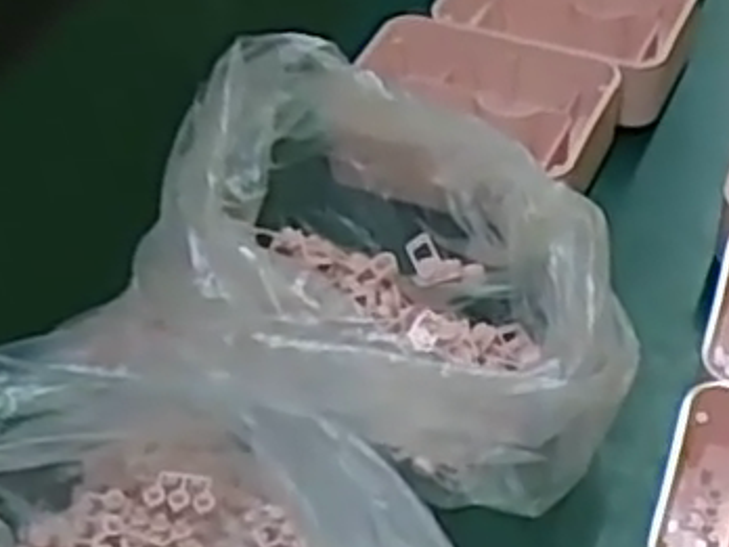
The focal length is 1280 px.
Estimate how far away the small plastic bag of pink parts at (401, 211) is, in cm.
51.5
